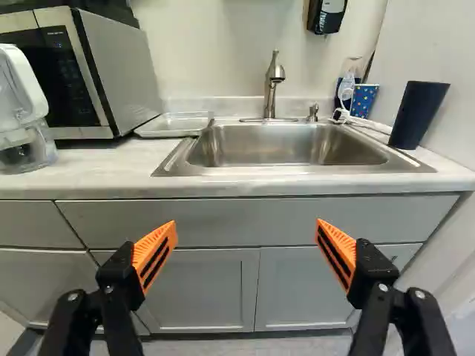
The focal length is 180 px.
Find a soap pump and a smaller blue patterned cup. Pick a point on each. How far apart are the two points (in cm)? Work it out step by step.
Soap pump: at (313, 113), depth ≈ 76.8 cm
Smaller blue patterned cup: at (364, 100), depth ≈ 68.8 cm
Gap in the image plane ≈ 17.0 cm
Depth gap = 76.8 − 68.8 = 8.0 cm
Total distance = √(gap in the image plane² + depth gap²) = √(17.0² + 8.0²) = 18.8 cm
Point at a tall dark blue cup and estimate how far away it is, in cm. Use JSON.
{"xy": [417, 114], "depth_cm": 44.0}
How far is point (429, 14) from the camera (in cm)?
46.4
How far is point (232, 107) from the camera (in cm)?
83.6
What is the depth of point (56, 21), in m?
0.354
